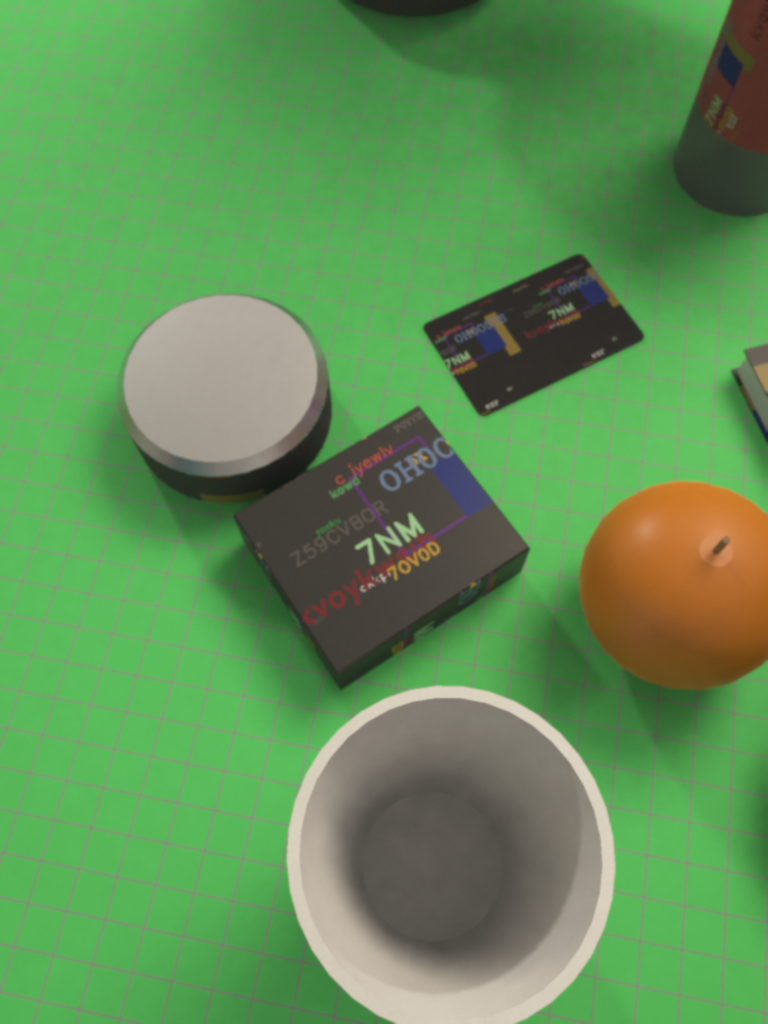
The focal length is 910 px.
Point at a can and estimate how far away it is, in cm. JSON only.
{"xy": [226, 397], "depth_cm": 36.0}
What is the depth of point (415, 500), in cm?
35.0
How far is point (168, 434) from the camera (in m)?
0.354
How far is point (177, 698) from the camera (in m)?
0.349
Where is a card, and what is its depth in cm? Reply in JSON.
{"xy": [532, 334], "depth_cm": 41.1}
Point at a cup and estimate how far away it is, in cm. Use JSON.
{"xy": [450, 859], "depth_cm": 32.2}
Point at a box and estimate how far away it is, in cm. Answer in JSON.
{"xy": [381, 545], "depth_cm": 34.2}
